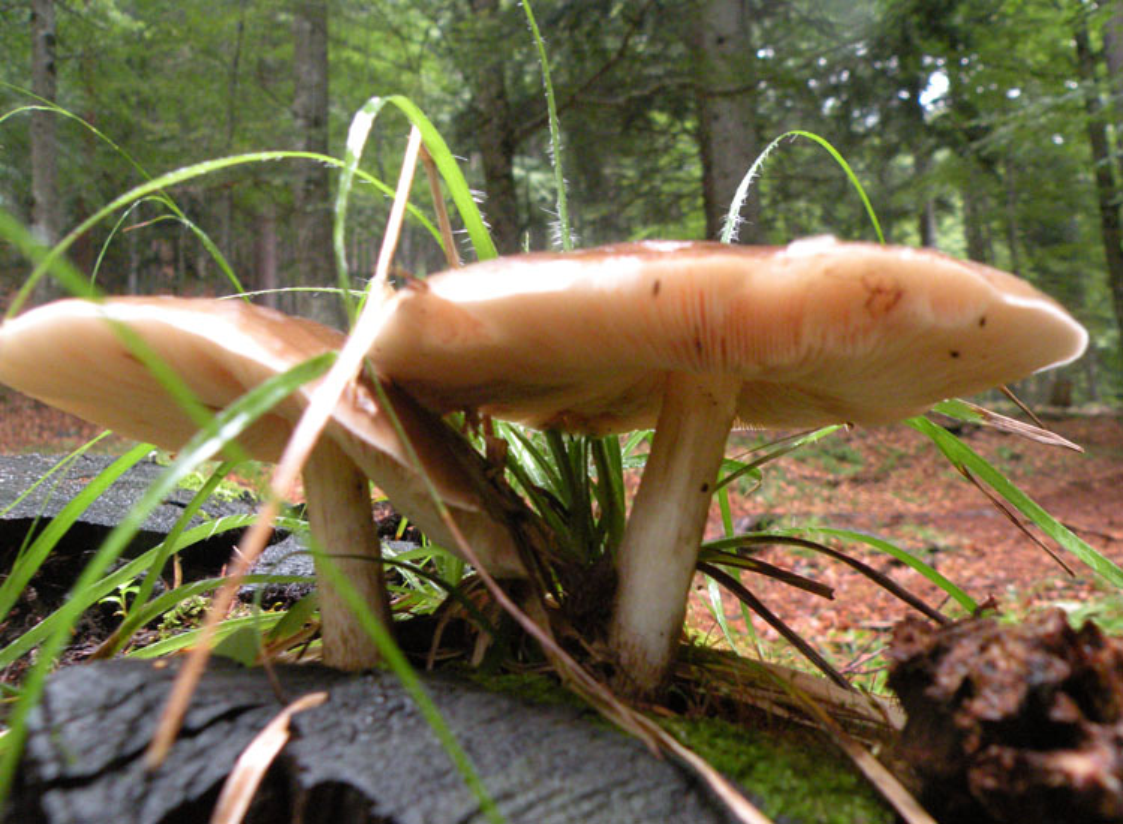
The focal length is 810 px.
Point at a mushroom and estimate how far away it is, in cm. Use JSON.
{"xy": [707, 364], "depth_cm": 11.5}
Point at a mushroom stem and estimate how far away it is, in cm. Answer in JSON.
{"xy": [670, 525], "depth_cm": 12.6}
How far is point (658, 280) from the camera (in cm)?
9.0
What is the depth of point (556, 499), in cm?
15.3
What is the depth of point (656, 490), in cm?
12.8
